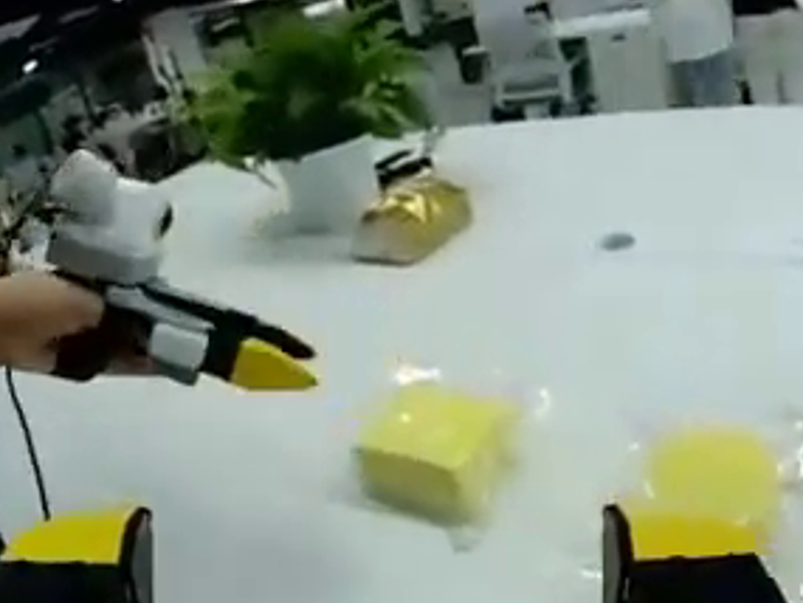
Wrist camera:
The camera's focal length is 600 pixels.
**Question:** Suppose someone exchanges the positions of the potted plant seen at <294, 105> and the square yellow silicone block seen at <438, 446>; where would the square yellow silicone block seen at <438, 446> sit relative to the potted plant in the photo, right or left?
**Answer:** left

**Question:** If I'm facing the camera, should I look to my left or right of the square yellow silicone block seen at <438, 446> to find the potted plant?
**Answer:** right

**Question:** Suppose a cable pulls the potted plant and the square yellow silicone block seen at <438, 446> toward the lens at the same speed. Does the square yellow silicone block seen at <438, 446> arrive first?
**Answer:** yes

**Question:** At a constant speed, which of the square yellow silicone block seen at <438, 446> or the potted plant would the camera reach later if heading straight for it?
**Answer:** the potted plant

